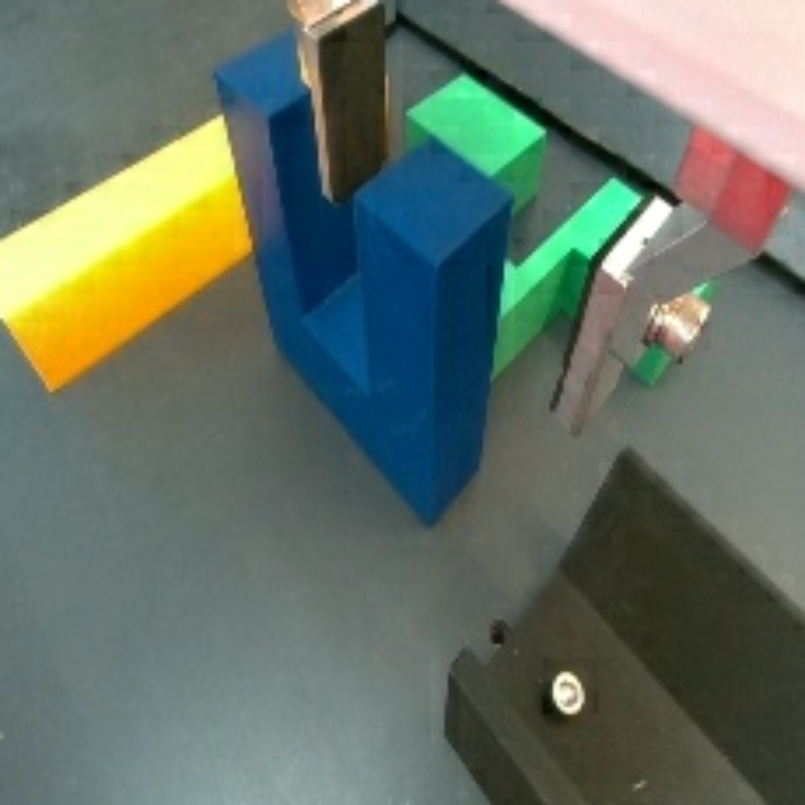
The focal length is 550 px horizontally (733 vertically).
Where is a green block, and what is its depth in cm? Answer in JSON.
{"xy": [505, 145], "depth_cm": 27.7}
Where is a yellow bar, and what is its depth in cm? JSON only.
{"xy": [92, 274], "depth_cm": 22.8}
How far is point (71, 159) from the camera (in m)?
0.288
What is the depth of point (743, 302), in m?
0.265
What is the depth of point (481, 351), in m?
0.171
